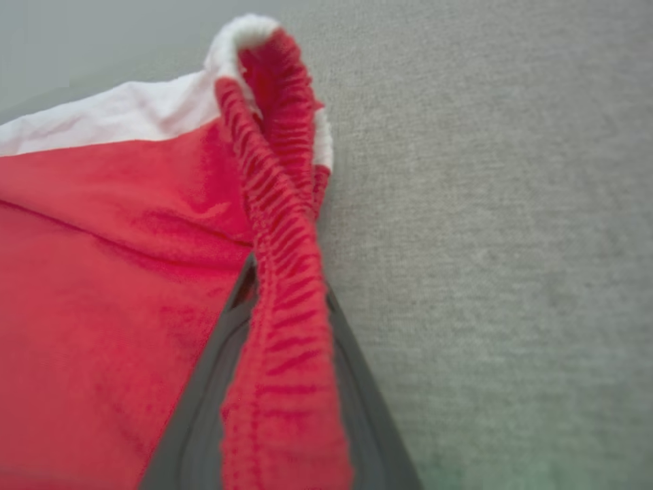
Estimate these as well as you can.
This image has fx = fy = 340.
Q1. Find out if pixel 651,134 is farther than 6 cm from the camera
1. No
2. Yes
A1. 2.

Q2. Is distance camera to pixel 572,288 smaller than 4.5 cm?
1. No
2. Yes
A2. 1.

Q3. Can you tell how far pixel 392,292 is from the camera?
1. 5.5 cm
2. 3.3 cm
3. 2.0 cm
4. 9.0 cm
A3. 4.

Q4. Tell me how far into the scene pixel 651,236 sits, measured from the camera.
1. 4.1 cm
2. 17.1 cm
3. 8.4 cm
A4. 3.

